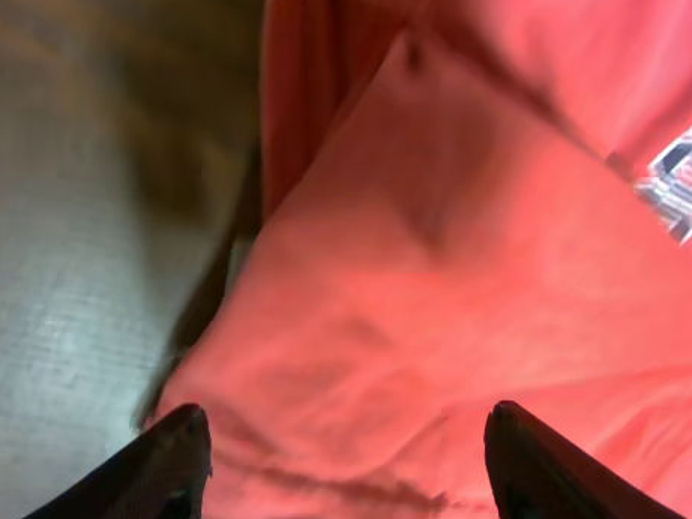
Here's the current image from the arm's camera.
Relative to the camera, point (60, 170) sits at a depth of 120 mm.
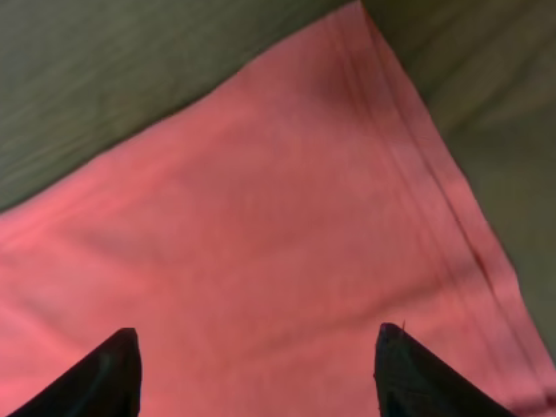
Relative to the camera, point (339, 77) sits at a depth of 225 mm.
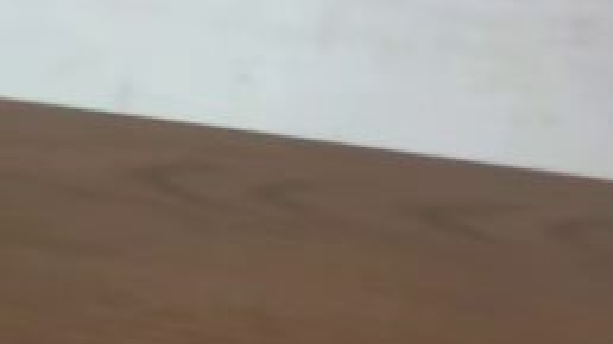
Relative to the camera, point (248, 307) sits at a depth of 416 mm.
